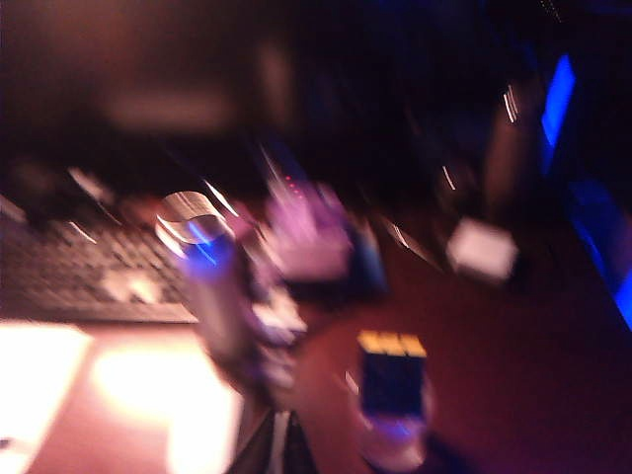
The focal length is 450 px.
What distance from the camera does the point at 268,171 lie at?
0.795 meters

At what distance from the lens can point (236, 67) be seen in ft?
2.339

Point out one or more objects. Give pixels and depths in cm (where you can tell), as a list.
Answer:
- glass cup [395,447]
- cube [392,379]: 40.0 cm

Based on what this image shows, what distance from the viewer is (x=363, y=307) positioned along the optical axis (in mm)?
640

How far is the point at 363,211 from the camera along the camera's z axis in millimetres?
812

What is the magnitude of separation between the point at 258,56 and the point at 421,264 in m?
0.414

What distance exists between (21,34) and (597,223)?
1005 mm

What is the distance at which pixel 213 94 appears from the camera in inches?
29.13

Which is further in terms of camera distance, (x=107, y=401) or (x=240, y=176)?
(x=240, y=176)

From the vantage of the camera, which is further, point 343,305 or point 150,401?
point 343,305

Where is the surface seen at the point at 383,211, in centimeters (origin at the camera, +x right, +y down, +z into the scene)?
(10.7, -4.8, 81.1)

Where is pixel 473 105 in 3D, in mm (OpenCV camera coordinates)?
(274, -245, 829)

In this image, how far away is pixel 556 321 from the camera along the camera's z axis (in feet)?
1.998

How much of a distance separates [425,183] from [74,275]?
24.35 inches

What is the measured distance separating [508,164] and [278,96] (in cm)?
38.6

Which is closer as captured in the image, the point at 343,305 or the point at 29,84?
the point at 343,305

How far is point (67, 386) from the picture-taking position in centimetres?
55.5

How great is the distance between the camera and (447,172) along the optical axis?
79.0 centimetres
